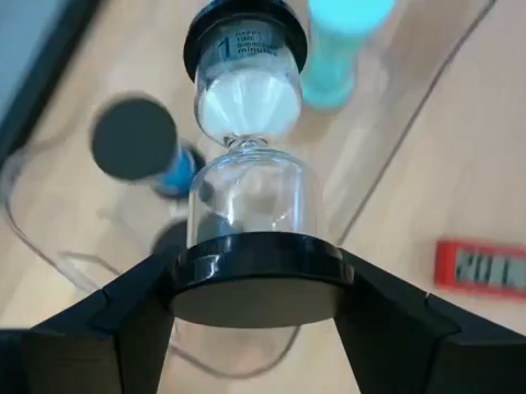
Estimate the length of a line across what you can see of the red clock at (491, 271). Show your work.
Actual size ≈ 3.1 cm
Edges: (489, 292), (495, 245)
Size in the image = √((495 − 489)² + (292 − 245)²) = 47 px
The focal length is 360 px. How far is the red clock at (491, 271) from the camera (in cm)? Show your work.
Depth = focal length × actual size ÷ size in the image = 360 × 3.1 ÷ 47 = 23.7 cm
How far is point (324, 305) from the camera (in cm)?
8.8
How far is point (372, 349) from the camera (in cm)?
7.9
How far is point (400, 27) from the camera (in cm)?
27.5
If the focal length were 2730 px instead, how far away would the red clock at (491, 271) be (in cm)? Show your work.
Depth = focal length × actual size ÷ size in the image = 2730 × 3.1 ÷ 47 = 180.1 cm
